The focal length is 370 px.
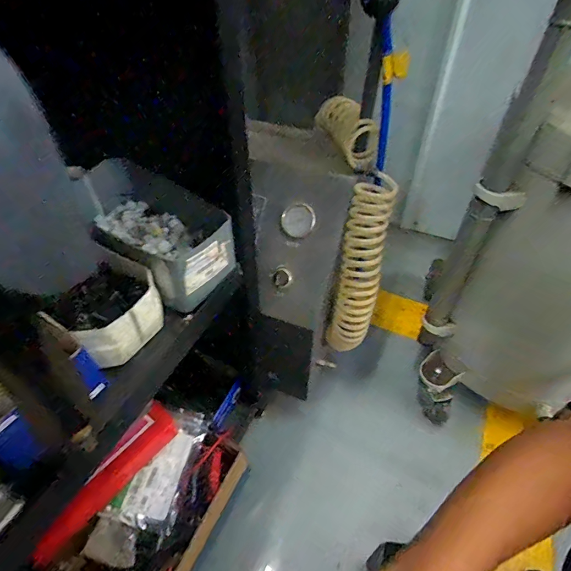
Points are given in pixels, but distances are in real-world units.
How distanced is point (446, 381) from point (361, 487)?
0.935ft

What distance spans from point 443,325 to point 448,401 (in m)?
0.175

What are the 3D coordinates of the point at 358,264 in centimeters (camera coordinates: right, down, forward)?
(12.3, -3.6, 62.1)

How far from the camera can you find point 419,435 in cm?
79.4

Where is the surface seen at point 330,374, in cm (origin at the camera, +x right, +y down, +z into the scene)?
(9.8, 19.6, 81.1)

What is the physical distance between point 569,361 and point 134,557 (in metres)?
0.799

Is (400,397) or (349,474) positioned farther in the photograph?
(400,397)

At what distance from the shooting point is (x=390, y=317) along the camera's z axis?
3.606 ft

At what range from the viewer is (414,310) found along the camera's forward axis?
1079 millimetres

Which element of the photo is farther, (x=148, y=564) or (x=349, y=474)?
(x=349, y=474)

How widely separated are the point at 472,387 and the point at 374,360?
0.213m

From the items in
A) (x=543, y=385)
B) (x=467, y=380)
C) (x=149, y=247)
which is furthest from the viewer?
(x=467, y=380)

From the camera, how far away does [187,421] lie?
25.30 inches

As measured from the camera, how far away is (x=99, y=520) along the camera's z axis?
54.1cm

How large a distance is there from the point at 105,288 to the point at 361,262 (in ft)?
1.285

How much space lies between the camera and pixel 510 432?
0.765 metres

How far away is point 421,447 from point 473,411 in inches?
5.36

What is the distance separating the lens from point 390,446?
778 millimetres

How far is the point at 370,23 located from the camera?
453 mm

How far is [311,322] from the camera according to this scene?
70.0 centimetres

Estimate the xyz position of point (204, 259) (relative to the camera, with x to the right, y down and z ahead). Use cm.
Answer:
(-9.1, -2.9, 41.5)

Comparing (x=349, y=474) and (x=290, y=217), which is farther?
(x=349, y=474)

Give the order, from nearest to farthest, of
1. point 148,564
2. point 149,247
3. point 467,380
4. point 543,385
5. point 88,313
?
point 88,313 → point 149,247 → point 148,564 → point 543,385 → point 467,380
